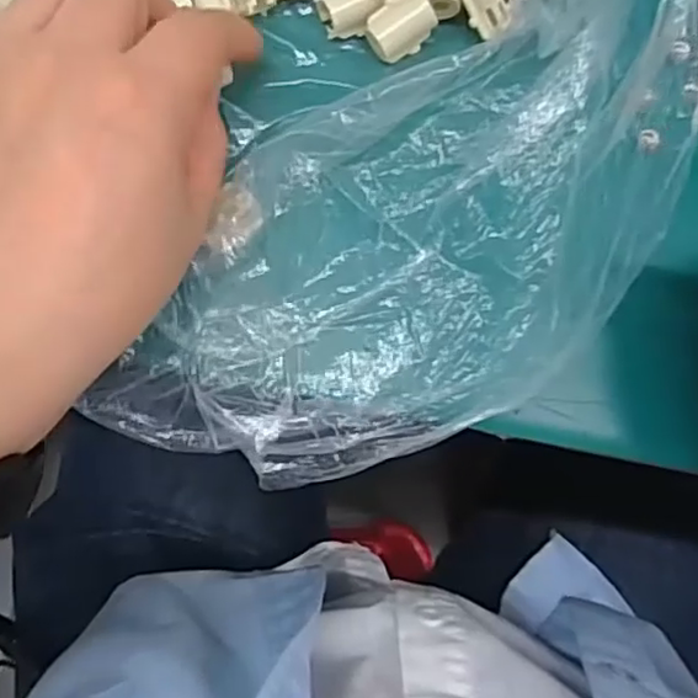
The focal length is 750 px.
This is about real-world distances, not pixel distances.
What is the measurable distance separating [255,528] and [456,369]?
0.262 meters

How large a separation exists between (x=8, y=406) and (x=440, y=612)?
0.200m

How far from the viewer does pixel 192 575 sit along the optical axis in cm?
33.3

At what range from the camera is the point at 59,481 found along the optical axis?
49.0 centimetres

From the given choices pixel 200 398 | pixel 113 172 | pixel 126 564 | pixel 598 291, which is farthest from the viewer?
pixel 126 564

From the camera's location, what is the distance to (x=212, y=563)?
441 millimetres

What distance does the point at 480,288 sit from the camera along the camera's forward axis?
24.7cm

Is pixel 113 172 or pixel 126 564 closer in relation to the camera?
pixel 113 172

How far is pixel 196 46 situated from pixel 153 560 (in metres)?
0.316

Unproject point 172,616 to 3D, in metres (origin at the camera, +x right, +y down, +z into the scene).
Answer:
(-0.068, 0.103, 0.291)

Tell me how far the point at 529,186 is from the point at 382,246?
0.166 ft

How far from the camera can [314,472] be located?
0.234 meters

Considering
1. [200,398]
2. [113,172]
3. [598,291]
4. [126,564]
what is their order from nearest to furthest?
[113,172], [200,398], [598,291], [126,564]

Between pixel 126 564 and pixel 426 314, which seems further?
pixel 126 564

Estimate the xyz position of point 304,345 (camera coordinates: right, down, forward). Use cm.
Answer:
(-1.5, -0.1, 24.5)

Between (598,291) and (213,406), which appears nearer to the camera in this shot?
(213,406)

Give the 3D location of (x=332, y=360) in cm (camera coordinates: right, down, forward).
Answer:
(-0.6, 0.3, 24.6)

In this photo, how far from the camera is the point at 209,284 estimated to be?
23.3 cm

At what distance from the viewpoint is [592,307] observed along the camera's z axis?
0.258m

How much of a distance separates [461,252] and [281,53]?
0.306 ft

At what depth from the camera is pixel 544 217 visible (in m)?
0.243

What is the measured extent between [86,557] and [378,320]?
0.269 m

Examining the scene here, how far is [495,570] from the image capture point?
473mm
